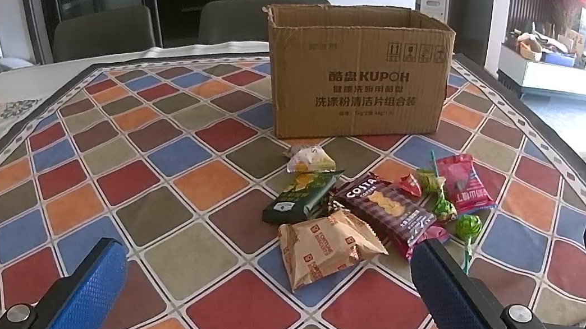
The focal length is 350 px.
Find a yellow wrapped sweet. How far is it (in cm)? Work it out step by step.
Pixel: (310, 158)
Edges: (289, 159), (332, 158)
Size in the image = √((332 - 289)² + (159 - 158)²) = 43 px
Actual size ≈ 4.6 cm
Depth = focal length · actual size / size in the image = 350 · 4.6 / 43 = 37.4 cm
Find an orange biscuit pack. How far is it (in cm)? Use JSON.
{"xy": [326, 253], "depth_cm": 25.4}
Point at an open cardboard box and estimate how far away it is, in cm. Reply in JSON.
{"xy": [360, 76], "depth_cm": 39.9}
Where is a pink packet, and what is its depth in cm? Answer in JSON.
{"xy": [464, 182], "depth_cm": 31.6}
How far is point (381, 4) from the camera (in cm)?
149.3
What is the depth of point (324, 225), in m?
0.267
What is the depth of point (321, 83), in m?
0.405
